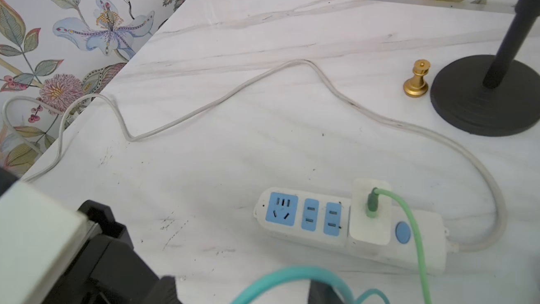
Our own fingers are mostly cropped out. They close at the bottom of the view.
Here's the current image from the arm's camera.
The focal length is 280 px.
How far ahead of the fingertips is the white power strip seen at (x=327, y=222), measured along the gripper's pointing direction? Use inches. -> Estimated 6.6 inches.
The white power strip seen at (x=327, y=222) is to the right of the end effector, true? Answer yes or no. -> Yes
